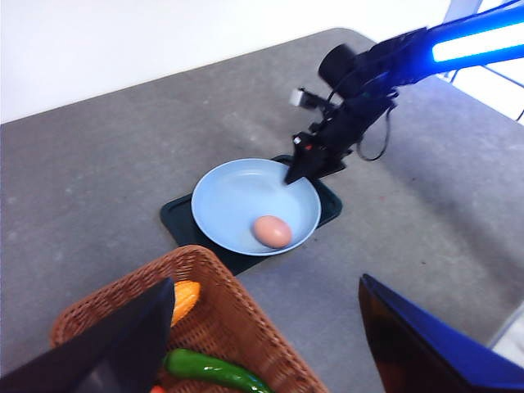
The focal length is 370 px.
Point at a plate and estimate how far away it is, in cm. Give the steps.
Position in the image: (242, 190)
Opposite edges: (191, 202), (320, 211)
Span in the image = √((320 − 191)² + (211 − 202)²) = 129 px
Real span ≈ 20.6 cm
Depth = focal length × real span ÷ span in the image = 370 × 20.6 ÷ 129 = 59.1 cm
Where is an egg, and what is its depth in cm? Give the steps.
Position in the image: (272, 231)
Opposite edges: (254, 224), (290, 239)
Span in the image = √((290 − 254)² + (239 − 224)²) = 39 px
Real span ≈ 6.0 cm
Depth = focal length × real span ÷ span in the image = 370 × 6.0 ÷ 39 = 56.9 cm
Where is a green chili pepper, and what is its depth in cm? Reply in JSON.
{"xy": [184, 363], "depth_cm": 40.3}
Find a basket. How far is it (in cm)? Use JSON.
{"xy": [226, 327], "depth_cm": 46.6}
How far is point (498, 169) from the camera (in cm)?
77.0
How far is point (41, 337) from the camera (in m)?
0.452
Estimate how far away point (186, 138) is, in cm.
73.3
